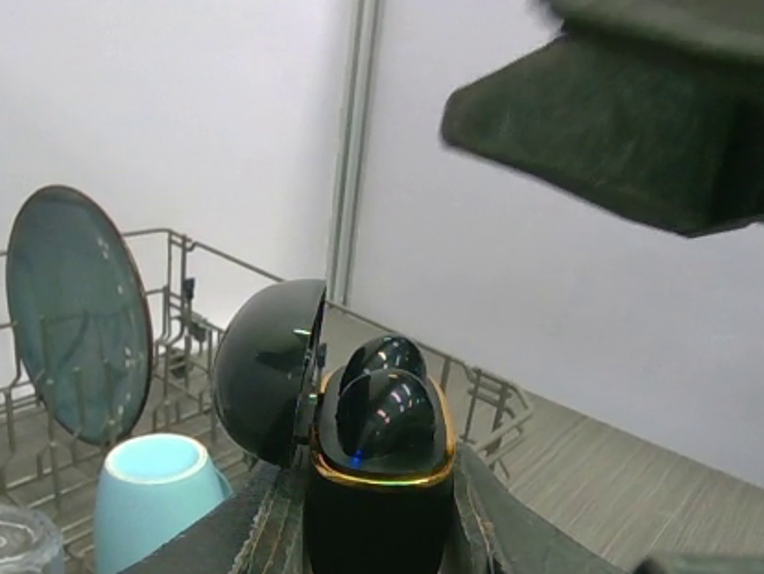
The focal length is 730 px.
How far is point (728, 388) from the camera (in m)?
0.777
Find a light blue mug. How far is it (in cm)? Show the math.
Position in the image: (159, 486)
Edges: (95, 526), (205, 452)
Size in pixels = sqrt((205 - 95)**2 + (526 - 452)**2) = 133 px
True size ~ 7.2 cm
Depth = focal length * true size / size in pixels = 730 * 7.2 / 133 = 39.5 cm
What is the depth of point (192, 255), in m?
0.853
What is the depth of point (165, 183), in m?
0.788
